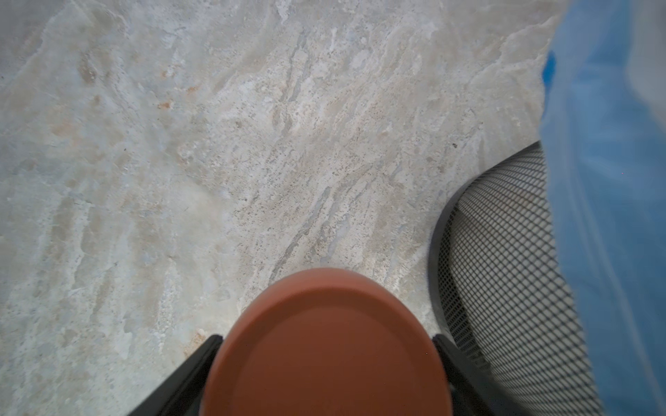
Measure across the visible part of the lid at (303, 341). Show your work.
Real size ≈ 6.7 cm
Edges: (223, 341), (432, 341)
Apparent size = 432 − 223 = 209 px
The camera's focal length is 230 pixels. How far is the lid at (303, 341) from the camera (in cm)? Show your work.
Distance from the camera = focal length × real size / apparent size = 230 × 6.7 / 209 = 7.4 cm
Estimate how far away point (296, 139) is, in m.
0.203
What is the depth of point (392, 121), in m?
0.212
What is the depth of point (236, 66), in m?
0.211
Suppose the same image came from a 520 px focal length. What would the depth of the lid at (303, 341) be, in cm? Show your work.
Distance from the camera = focal length × real size / apparent size = 520 × 6.7 / 209 = 16.7 cm
